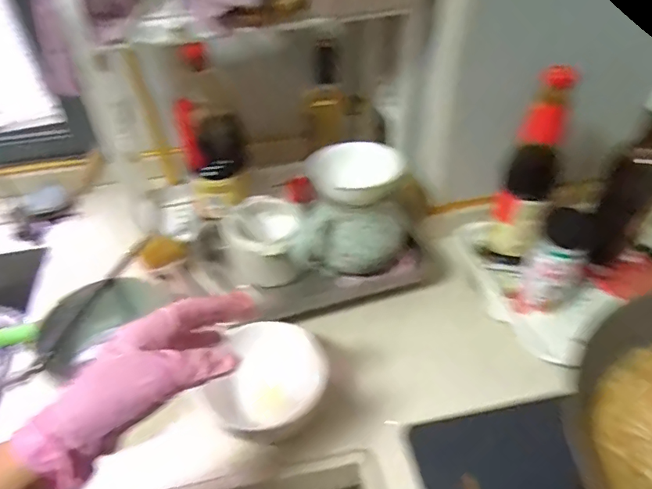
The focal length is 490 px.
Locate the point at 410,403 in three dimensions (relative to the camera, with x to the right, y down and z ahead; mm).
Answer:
(97, 182, 562)

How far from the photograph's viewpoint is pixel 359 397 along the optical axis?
55.5 centimetres

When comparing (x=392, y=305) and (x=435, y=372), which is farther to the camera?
(x=392, y=305)

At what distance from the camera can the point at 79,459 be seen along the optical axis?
0.959 ft

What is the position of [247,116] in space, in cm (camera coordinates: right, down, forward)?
(-12.6, -20.6, 78.5)

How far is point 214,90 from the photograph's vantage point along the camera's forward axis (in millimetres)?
712

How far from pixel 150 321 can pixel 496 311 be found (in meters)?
0.454

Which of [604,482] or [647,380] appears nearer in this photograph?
[604,482]

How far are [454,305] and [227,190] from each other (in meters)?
0.375

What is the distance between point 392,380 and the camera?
57.8 cm

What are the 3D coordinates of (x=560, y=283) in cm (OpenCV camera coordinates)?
(28.8, 4.8, 60.4)

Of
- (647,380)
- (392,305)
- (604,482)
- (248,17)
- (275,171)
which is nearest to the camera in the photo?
(604,482)

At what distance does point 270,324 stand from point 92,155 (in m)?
0.480

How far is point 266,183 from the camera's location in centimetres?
87.9

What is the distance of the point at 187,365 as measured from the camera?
32.2cm

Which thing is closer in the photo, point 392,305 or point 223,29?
point 223,29

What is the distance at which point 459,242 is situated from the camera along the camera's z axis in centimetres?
73.7

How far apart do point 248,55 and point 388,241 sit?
0.328 metres

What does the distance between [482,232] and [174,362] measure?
1.815 ft

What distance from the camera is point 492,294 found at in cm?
66.3

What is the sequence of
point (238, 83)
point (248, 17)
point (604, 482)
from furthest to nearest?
1. point (238, 83)
2. point (248, 17)
3. point (604, 482)

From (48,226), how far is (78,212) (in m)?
0.053

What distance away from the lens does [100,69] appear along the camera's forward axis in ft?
2.050
